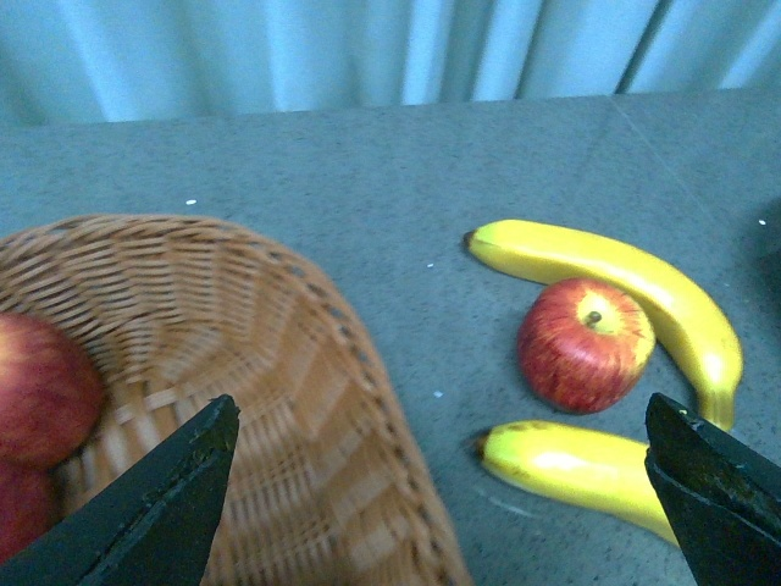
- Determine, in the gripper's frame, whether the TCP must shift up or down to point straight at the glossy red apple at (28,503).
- down
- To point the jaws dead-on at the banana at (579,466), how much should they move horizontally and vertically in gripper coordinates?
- 3.2in to the right; 4.5in down
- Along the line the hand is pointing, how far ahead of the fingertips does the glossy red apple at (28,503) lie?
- 1.7in
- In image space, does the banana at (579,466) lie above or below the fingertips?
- below
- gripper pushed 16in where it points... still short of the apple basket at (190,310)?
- no
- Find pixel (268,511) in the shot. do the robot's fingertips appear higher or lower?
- higher
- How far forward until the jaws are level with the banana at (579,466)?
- 3.2in
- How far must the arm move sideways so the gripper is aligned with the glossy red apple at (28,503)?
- 5.8in to the left
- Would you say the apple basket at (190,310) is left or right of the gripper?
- left
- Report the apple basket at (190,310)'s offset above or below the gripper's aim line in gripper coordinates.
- 2.9in down
